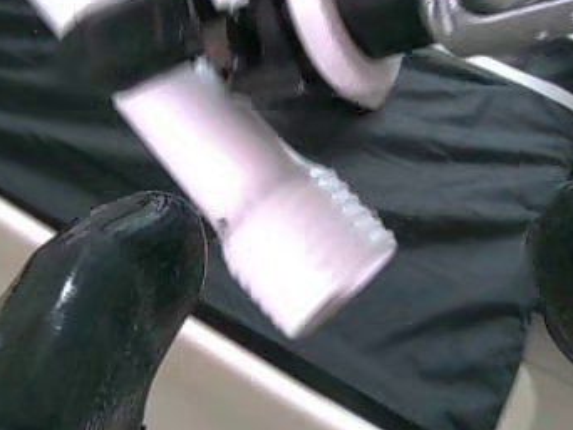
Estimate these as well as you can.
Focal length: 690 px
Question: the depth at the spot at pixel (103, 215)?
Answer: 8.5 centimetres.

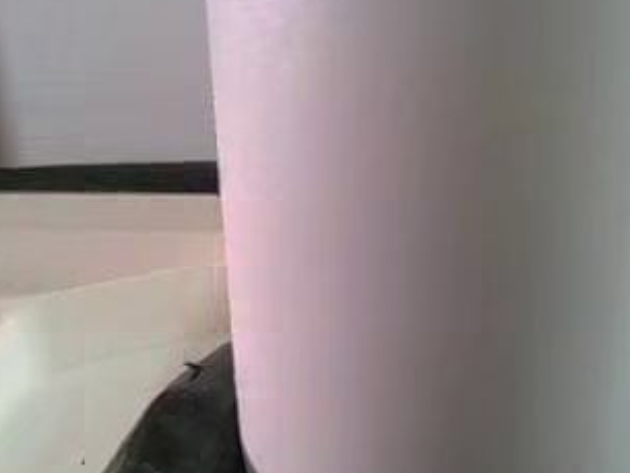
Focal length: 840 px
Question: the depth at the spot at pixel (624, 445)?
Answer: 6.1 centimetres.

